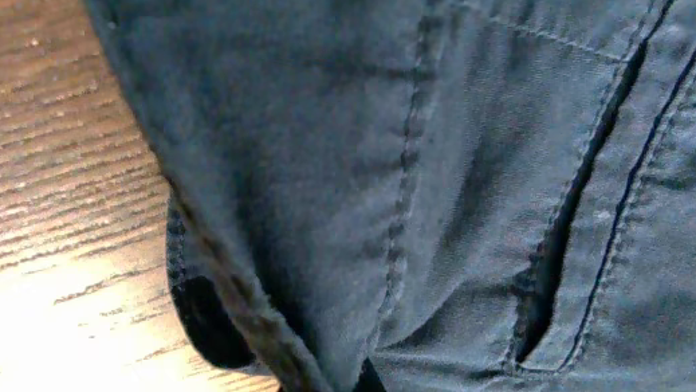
[INFO] distance between point [133, 273] and point [24, 196] (cm): 2.3
[INFO] point [162, 203] distance to camera (cm): 8.1
[INFO] depth to point [8, 193] (cm): 7.4
[INFO] farther from viewpoint point [38, 18] vs point [133, 273]: point [133, 273]
[INFO] point [42, 224] observed depth (cm): 7.7
[INFO] est. distance point [162, 203] to point [38, 18] (cm): 3.4
[INFO] sensor-to-point [20, 73] distance (cm): 6.7
[INFO] d(point [20, 73], point [8, 193]) (cm): 2.1
